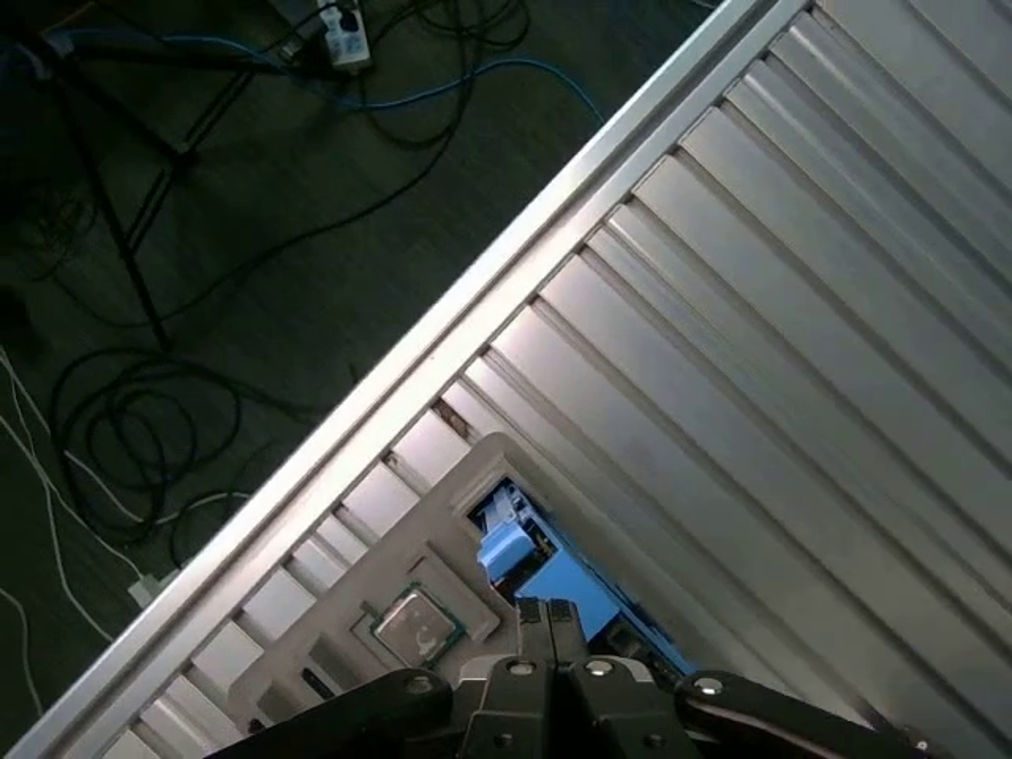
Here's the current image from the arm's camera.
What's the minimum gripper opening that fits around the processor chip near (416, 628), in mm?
about 35 mm
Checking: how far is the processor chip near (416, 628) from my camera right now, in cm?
about 32.4 cm
